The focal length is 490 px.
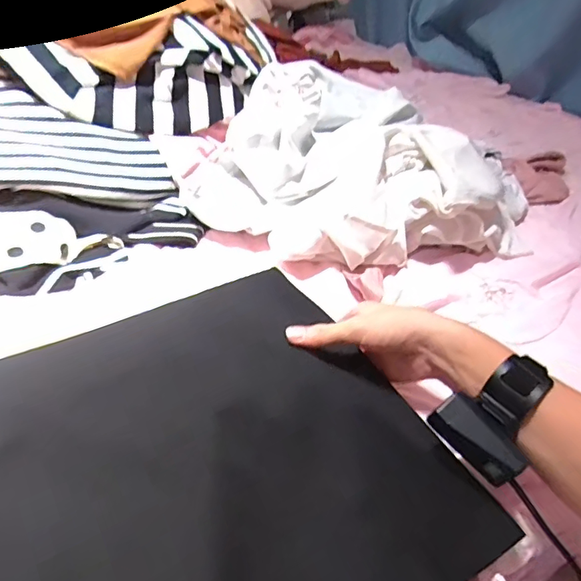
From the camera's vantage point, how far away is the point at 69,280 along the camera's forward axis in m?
0.578

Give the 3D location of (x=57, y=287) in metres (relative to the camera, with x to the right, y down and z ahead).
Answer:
(-0.272, -0.004, 0.568)

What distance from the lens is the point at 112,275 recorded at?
604 millimetres

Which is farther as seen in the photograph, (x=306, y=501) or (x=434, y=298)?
(x=434, y=298)

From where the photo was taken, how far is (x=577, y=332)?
59.4 cm

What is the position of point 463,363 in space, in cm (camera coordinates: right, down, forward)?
(13.9, 5.9, 39.3)

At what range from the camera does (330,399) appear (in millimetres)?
406

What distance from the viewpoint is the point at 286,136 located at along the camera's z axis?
0.672 meters

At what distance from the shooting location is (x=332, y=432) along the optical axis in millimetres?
380

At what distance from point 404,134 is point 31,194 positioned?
51.4cm

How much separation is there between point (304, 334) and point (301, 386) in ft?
0.160

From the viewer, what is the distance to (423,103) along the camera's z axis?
55.24 inches

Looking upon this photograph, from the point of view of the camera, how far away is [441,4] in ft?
5.127

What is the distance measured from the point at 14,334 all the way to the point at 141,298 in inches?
5.47

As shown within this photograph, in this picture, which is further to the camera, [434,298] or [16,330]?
[434,298]

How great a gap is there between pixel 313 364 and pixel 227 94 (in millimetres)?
519

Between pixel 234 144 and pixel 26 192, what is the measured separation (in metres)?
0.290

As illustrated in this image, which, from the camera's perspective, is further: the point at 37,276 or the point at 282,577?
the point at 37,276

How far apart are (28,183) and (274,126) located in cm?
34.0

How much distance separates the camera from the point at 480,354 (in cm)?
39.0

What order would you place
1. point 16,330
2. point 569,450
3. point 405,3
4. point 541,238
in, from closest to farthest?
1. point 569,450
2. point 16,330
3. point 541,238
4. point 405,3

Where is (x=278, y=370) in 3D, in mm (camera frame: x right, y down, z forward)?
(-10, 70, 427)

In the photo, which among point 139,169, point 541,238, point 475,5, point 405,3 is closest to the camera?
point 139,169
